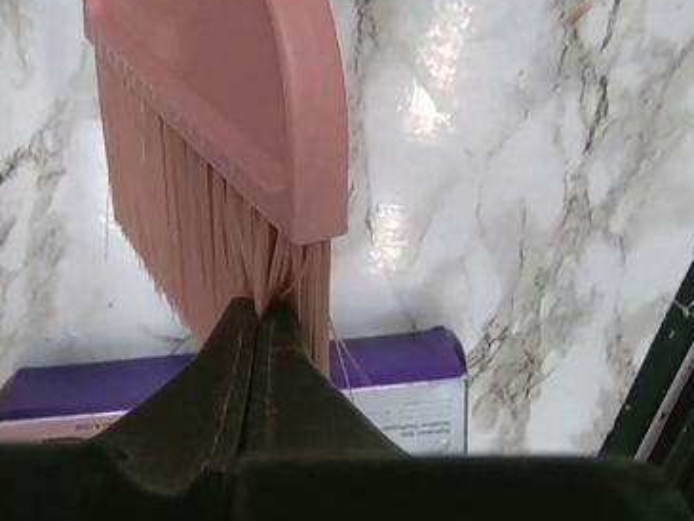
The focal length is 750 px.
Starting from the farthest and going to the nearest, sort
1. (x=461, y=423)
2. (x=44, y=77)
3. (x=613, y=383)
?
1. (x=613, y=383)
2. (x=461, y=423)
3. (x=44, y=77)

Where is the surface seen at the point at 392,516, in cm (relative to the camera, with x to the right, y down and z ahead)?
(0.2, 1.1, 3.3)

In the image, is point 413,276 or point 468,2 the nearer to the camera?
point 468,2

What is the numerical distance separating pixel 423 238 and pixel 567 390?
4.25 inches

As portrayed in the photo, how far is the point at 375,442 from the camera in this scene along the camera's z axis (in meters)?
0.083

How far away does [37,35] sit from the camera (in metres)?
0.257

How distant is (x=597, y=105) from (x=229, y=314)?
8.46 inches

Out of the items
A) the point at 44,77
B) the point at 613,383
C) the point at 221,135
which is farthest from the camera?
the point at 613,383

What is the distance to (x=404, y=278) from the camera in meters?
0.319

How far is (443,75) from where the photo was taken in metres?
0.285

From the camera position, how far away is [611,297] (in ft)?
1.106

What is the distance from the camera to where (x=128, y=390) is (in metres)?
0.295

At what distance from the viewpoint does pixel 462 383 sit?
0.975 ft

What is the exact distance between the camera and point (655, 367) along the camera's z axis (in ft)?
1.173

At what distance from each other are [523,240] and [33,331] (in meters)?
0.210

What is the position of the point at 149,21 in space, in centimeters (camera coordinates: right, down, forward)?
(-4.4, -5.4, 16.3)

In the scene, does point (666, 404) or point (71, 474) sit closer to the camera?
point (71, 474)

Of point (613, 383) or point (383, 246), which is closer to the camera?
point (383, 246)

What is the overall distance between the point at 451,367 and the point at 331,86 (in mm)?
209

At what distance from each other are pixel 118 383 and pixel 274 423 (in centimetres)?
23.2

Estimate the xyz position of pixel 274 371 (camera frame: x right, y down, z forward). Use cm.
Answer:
(-1.0, 1.6, 10.6)

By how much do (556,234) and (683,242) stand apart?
58 millimetres

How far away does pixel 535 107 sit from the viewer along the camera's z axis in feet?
0.967
